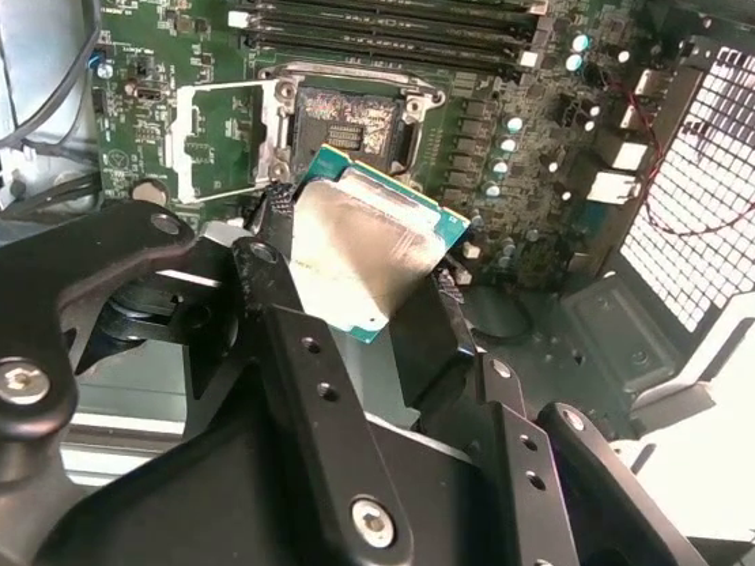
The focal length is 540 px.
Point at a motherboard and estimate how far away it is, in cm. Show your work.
Pixel: (463, 80)
Opposite edges: (98, 126), (635, 126)
Span in the image = 635 - 98 = 537 px
Physical span ~ 29.8 cm
Depth = focal length * physical span / span in the image = 540 * 29.8 / 537 = 30.0 cm
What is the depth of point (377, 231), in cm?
14.1
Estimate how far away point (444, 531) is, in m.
0.07
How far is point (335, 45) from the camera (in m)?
0.28
